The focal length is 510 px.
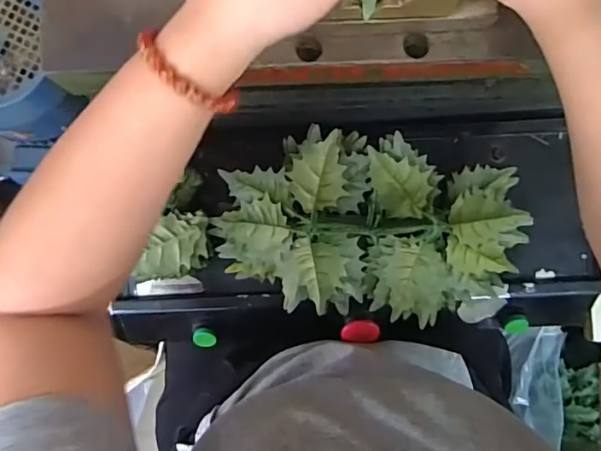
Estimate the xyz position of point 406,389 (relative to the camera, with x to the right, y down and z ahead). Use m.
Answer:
(0.070, 0.108, 0.333)

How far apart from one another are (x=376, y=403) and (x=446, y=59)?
26.4 cm

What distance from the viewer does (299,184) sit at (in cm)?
47.4

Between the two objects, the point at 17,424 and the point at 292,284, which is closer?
the point at 17,424

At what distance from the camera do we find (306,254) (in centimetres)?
47.5

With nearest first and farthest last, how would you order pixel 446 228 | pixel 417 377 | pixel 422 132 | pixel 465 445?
1. pixel 465 445
2. pixel 417 377
3. pixel 446 228
4. pixel 422 132

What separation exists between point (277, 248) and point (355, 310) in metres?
0.113

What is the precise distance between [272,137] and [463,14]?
21.8cm

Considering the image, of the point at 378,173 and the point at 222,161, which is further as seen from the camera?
the point at 222,161

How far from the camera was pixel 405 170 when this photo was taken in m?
0.473

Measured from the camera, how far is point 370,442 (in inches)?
11.68

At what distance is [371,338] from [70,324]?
1.029 feet

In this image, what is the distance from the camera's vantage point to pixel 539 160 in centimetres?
52.9

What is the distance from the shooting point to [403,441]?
0.293 m

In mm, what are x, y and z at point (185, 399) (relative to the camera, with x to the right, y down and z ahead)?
(-129, 195, 569)

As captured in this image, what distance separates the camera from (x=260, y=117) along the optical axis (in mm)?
489

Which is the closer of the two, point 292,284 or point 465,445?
point 465,445

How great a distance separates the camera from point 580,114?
13.22 inches

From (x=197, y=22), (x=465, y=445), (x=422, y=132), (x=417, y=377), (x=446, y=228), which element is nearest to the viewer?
(x=197, y=22)

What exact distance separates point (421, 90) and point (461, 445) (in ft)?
0.987

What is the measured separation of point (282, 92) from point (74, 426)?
312 millimetres

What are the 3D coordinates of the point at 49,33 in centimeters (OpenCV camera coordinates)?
(-19.6, -15.0, 39.5)

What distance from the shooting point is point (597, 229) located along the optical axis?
35.0cm
